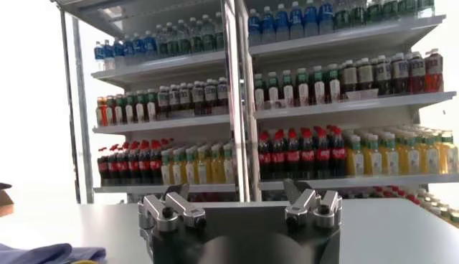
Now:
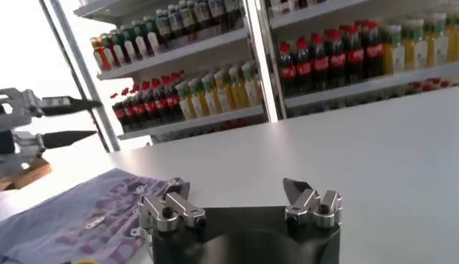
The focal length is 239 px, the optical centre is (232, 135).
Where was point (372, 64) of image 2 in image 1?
[337, 165]
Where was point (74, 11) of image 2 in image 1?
[92, 74]
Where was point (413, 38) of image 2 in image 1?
[370, 148]
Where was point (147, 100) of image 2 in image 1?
[132, 159]
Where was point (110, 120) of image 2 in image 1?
[93, 171]
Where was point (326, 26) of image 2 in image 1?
[301, 125]
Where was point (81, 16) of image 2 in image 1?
[96, 78]
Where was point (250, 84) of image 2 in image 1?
[229, 162]
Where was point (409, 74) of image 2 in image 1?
[368, 179]
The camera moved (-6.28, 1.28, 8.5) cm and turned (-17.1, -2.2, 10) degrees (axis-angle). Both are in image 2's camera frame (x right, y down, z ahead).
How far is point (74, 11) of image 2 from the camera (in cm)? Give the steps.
Match in image 1: (92, 74)
Lens distortion: small
Without the rotation = (92, 74) rotated by (17.1, 2.2, -10) degrees = (73, 21)
Disparity in y = 21 − 11 = 10 px
Pixels from centre = 21 − 135 = -114 px
Depth = (focal length × move down − pixels from centre × move ahead) / disparity = (239 × 1.28 − (-114) × 8.5) / 10 = (305.92 − (-969)) / 10 = 1274.92 / 10 = 127.5 cm
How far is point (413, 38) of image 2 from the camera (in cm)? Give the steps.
Match in image 1: (370, 148)
Lens distortion: small
Without the rotation = (370, 148) rotated by (17.1, 2.2, -10) degrees = (383, 48)
Disparity in x = 383 − 413 = -30 px
Pixels from centre = 383 − 232 = 151 px
Depth = (focal length × move right − pixels from centre × move ahead) / disparity = (239 × (-6.28) − 151 × 8.5) / (-30) = (-1500.92 − 1283.5) / (-30) = -2784.42 / (-30) = 92.8 cm
